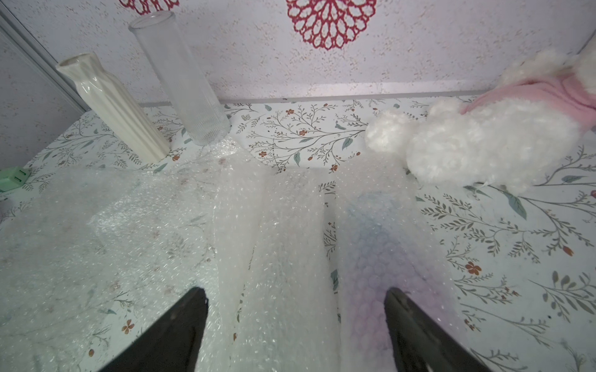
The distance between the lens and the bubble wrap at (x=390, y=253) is 17.9 cm.
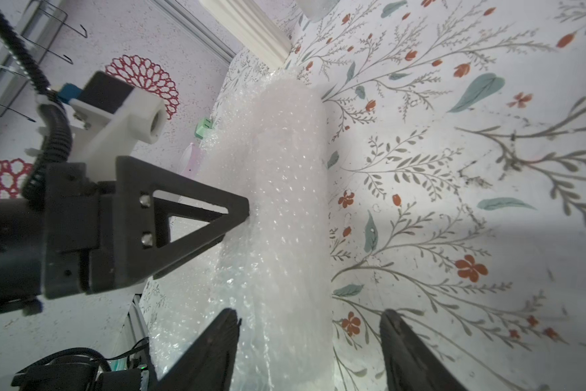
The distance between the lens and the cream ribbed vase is 35.3 cm.
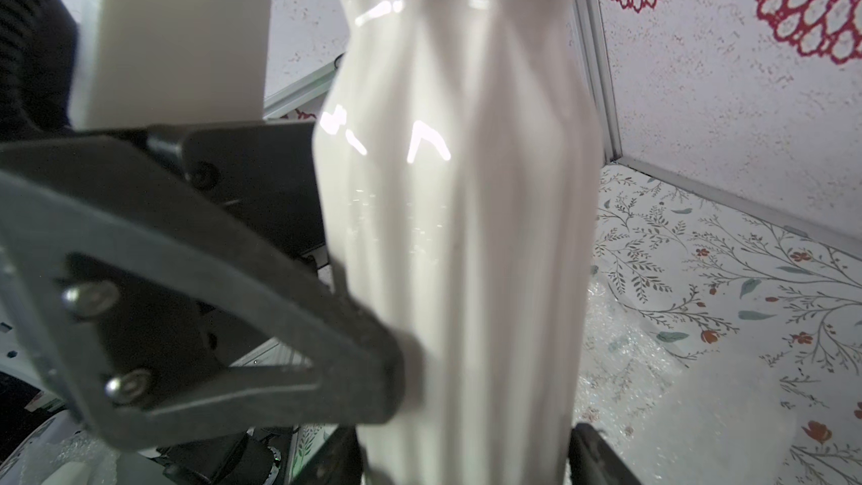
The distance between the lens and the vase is 5.3 cm.
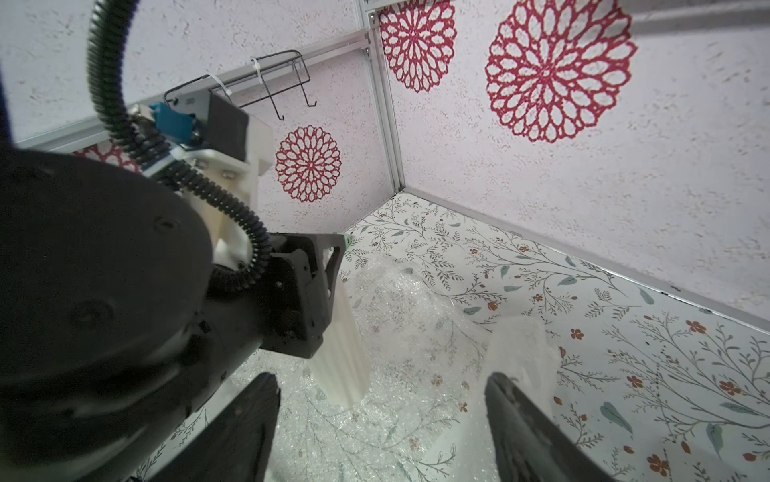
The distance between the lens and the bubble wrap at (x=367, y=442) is 35.2 cm.
